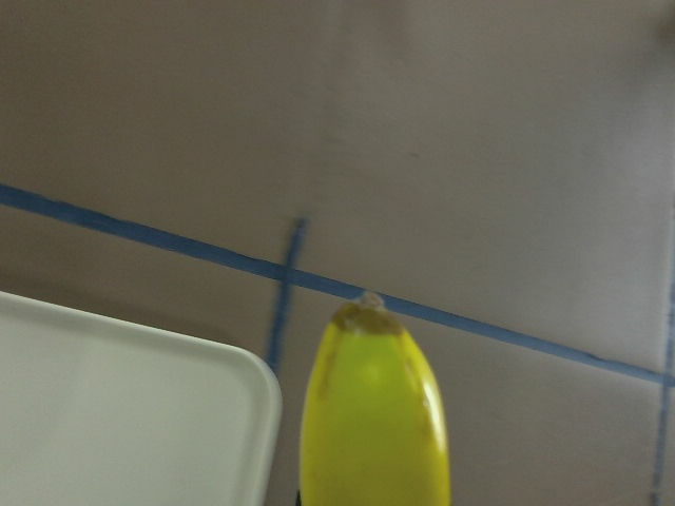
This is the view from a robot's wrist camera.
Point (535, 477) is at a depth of 391 mm.
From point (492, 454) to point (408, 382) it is 304 mm.
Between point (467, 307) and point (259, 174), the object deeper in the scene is point (467, 307).
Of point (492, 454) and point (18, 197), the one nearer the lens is point (18, 197).
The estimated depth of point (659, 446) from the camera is 456 mm.
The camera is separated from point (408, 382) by 115 mm.
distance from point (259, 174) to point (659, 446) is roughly 444 mm
